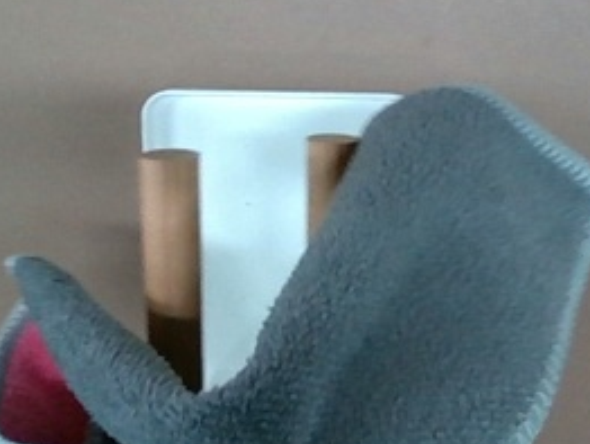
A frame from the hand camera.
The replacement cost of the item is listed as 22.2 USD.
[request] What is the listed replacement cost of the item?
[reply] 22.2 USD
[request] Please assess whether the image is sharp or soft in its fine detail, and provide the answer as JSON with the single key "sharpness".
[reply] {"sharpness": "soft"}
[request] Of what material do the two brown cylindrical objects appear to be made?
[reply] Wood
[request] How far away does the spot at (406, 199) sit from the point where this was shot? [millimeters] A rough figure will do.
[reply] 186 millimetres
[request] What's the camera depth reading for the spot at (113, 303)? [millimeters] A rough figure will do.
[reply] 364 millimetres
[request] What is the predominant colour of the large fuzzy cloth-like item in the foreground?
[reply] Grey
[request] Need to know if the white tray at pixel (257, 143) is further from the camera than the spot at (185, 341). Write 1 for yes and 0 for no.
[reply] 1
